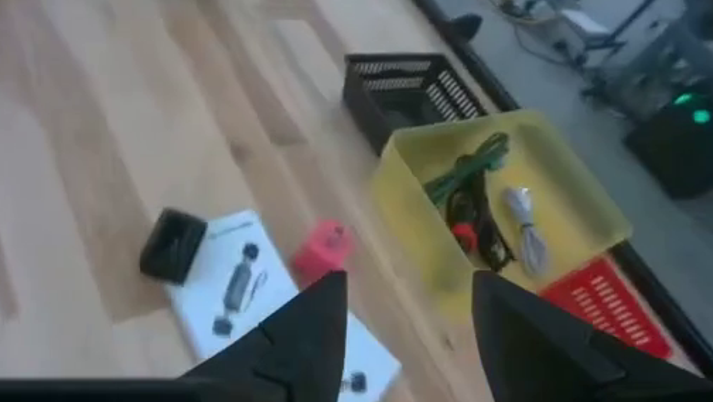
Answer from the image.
When you look at this picture and think about how far things are from the camera, which would you say is nearer, the surface at (x=509, y=95) or the surface at (x=282, y=176)?
Answer: The surface at (x=282, y=176).
Give me the depth of the surface at (x=633, y=60).
Answer: 300.9 cm.
Given the surface at (x=671, y=375) and the surface at (x=61, y=13), return the one farther from the camera.
Answer: The surface at (x=61, y=13).
Check whether the distance from the camera to the surface at (x=109, y=132) is below 50 cm. True or false?
Answer: True.
Along the viewing direction, how far away is the surface at (x=43, y=112)?
Answer: 37.3 cm.
Distance, the surface at (x=43, y=112) to the surface at (x=109, y=132)?
Answer: 5.0 cm.
